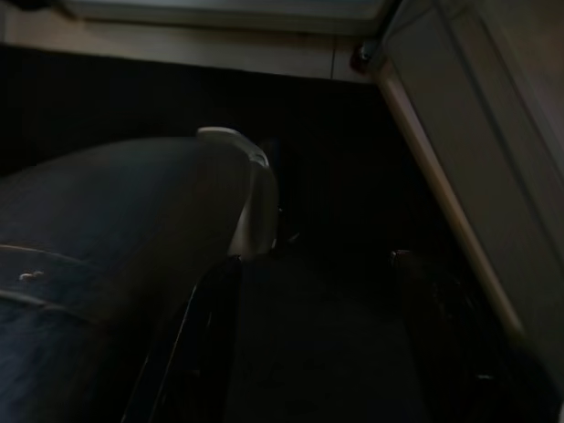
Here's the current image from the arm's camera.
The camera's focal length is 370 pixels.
How far does the camera sit from pixel (x=193, y=70)?
Around 566 millimeters
I want to know how far pixel (x=437, y=275) is from the camera.
Around 89 millimeters
What is the distance between the camera and pixel (x=485, y=375)?
Around 65 millimeters
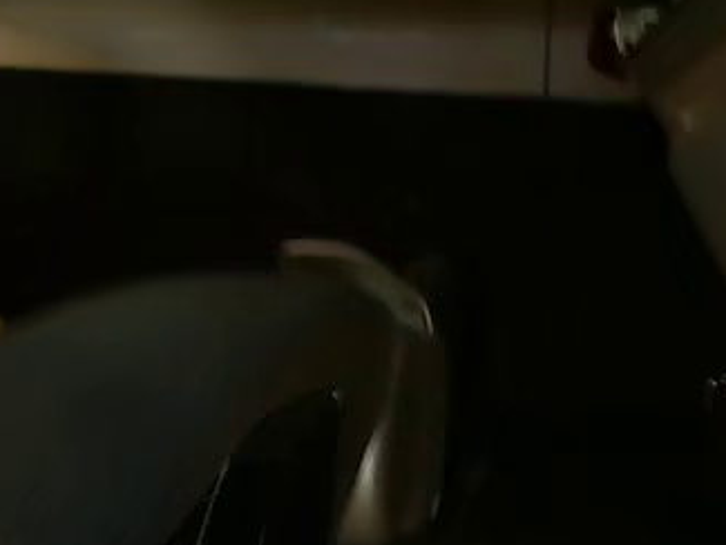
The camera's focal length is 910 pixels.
How far does the camera sit from pixel (x=691, y=77)?
Around 477 millimeters
I want to know how far pixel (x=673, y=132) is from the camera.
Around 526 millimeters
What is the distance between the camera and pixel (x=251, y=459)?
Around 93 millimeters
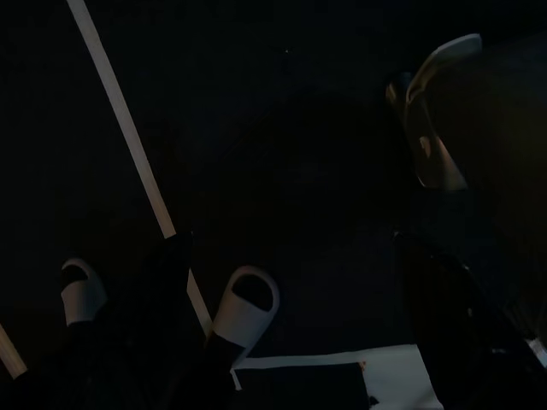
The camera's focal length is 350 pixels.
How far does the camera sit from pixel (x=219, y=295)?
Around 636 millimeters
I want to know how far pixel (x=399, y=50) is from the camera.
Around 475 millimeters
What is the distance between the camera and pixel (x=158, y=226)?
Around 614 millimeters
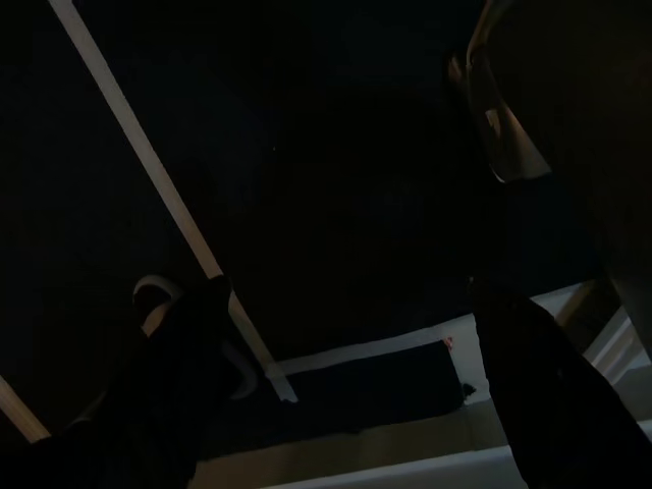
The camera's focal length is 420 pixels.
How far does the camera sit from pixel (x=74, y=28)?
Around 487 millimeters
I want to know how far pixel (x=282, y=427) is from the camera.
Around 674 millimeters
What is the distance between the camera and pixel (x=237, y=332)?
Around 612 millimeters
